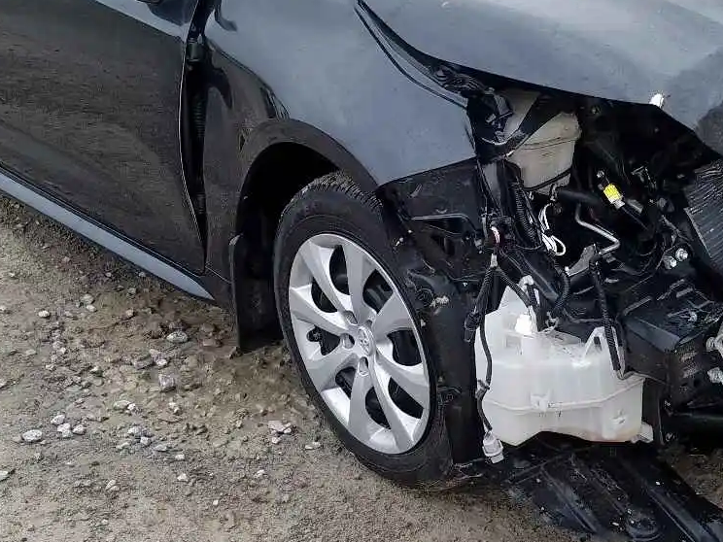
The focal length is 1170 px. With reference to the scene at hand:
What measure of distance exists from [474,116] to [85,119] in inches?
61.5

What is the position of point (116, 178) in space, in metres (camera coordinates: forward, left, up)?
(3.64, 0.75, 0.29)

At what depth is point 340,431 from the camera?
10.4ft

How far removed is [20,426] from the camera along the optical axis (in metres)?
3.52

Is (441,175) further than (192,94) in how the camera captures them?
No

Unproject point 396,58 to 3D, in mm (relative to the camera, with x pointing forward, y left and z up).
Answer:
(2640, -81, 480)

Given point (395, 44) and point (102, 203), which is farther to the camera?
point (102, 203)

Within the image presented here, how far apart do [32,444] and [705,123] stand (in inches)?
84.4

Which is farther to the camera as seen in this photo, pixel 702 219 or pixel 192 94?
pixel 192 94

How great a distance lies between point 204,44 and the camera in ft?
10.1

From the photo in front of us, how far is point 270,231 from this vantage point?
10.6ft

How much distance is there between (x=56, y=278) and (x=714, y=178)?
104 inches

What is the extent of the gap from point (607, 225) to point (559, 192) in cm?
14

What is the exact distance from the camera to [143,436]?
342cm

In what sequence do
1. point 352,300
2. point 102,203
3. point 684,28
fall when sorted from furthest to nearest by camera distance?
1. point 102,203
2. point 352,300
3. point 684,28

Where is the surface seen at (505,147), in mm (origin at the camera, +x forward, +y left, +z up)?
(2520, -313, 268)

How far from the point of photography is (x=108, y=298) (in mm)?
4222

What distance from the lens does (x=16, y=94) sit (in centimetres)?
399

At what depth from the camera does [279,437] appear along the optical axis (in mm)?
3355

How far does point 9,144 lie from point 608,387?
99.8 inches

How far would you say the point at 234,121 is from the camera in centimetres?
303

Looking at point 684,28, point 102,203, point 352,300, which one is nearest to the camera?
point 684,28

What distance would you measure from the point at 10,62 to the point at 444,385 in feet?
6.74
